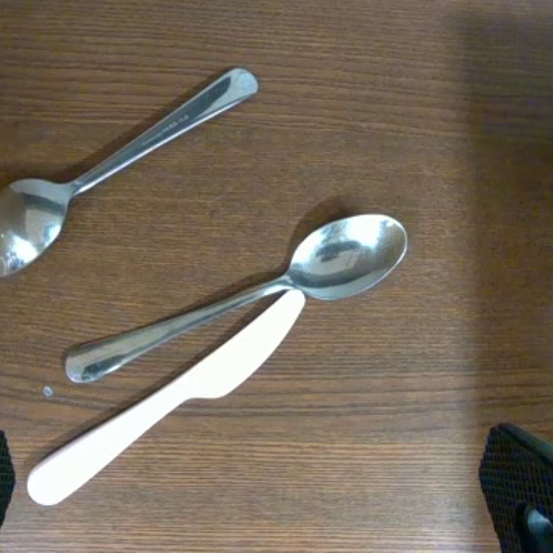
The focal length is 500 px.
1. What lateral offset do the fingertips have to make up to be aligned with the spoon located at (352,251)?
right: 5.7 cm
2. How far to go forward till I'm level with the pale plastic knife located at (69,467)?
12.1 cm
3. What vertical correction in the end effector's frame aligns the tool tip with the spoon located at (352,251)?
down: 3.7 cm
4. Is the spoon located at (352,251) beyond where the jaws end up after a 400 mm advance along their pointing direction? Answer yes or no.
no
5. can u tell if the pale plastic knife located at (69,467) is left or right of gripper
left
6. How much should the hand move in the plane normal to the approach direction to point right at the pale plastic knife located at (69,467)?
left: 9.5 cm, then down: 13.4 cm
